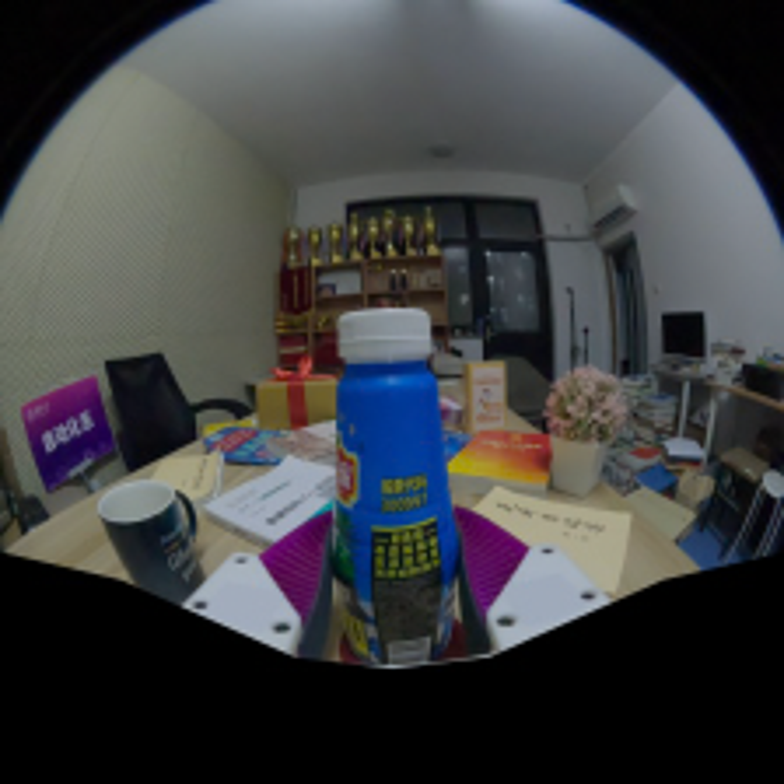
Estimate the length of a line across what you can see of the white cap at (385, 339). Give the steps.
Actual span ~ 1.7 cm
Opposite edges: (385, 309), (385, 362)
Span in pixels = 362 - 309 = 53 px
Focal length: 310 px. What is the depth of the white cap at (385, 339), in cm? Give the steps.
Depth = focal length * actual span / span in pixels = 310 * 1.7 / 53 = 9.9 cm
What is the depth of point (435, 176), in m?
2.979
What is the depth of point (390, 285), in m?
3.099
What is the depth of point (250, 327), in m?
2.673
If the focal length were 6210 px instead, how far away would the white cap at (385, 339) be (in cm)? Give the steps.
Depth = focal length * actual span / span in pixels = 6210 * 1.7 / 53 = 199.2 cm
